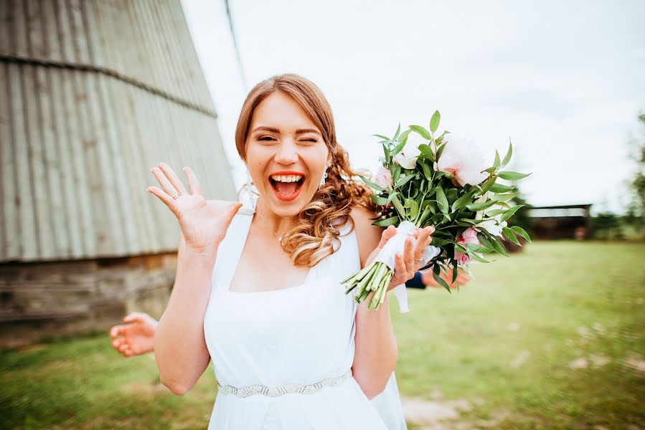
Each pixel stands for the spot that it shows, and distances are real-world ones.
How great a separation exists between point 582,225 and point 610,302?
16031 millimetres

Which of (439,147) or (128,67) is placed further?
(128,67)

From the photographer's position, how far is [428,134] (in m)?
1.67

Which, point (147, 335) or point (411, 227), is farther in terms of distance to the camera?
point (147, 335)

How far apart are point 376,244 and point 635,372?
15.8 feet

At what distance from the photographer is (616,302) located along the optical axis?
7973 mm

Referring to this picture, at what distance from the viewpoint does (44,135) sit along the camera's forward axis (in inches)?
232

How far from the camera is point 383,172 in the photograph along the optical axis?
1.81 m

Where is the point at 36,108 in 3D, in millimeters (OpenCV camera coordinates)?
(-4413, -1642, 5879)

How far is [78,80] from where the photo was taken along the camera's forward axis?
613cm

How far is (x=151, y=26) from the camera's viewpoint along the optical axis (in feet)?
24.8

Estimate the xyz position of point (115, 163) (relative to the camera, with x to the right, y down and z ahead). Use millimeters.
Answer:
(-3414, -859, 6301)

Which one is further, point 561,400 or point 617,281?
point 617,281

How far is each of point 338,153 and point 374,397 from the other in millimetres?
1344

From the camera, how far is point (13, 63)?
5.82m

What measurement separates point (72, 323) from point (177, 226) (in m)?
2.27

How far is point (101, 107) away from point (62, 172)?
1.22 m

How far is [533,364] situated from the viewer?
5.21m

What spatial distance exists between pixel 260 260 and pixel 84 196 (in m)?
5.33

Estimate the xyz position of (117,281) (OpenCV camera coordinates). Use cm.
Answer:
(-333, 108, 620)

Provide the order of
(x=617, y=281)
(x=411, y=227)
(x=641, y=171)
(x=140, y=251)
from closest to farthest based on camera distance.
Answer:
(x=411, y=227)
(x=140, y=251)
(x=617, y=281)
(x=641, y=171)

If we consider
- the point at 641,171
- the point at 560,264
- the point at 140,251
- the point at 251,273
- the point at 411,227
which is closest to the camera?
the point at 411,227

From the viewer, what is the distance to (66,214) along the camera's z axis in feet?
19.2
